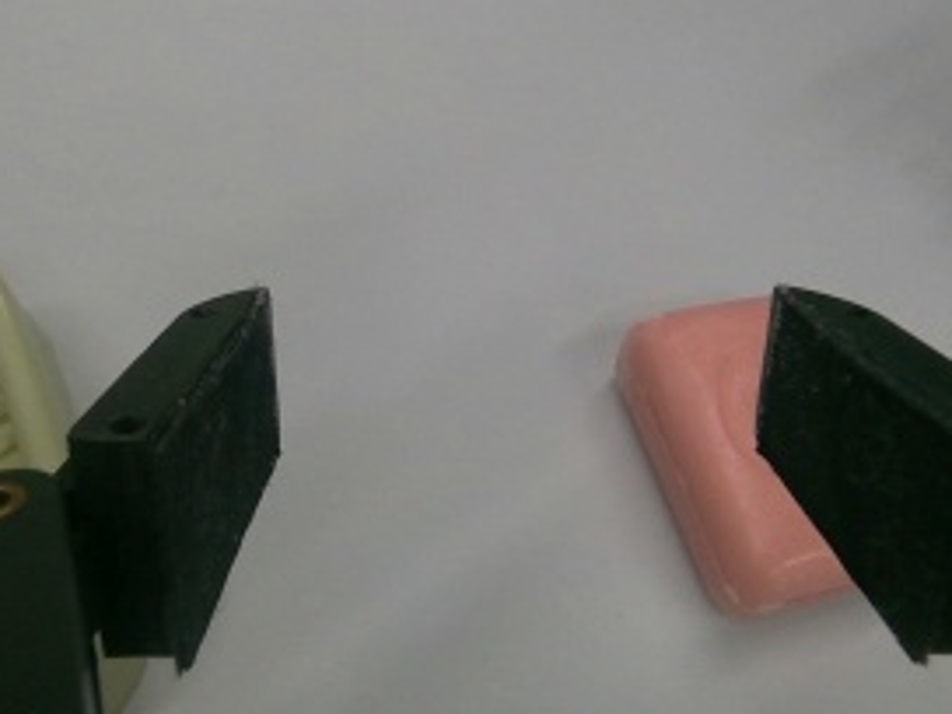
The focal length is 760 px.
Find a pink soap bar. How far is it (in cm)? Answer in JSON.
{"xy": [691, 358], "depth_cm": 19.5}
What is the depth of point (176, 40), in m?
0.304
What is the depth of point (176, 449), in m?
0.071
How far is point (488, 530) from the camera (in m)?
0.194
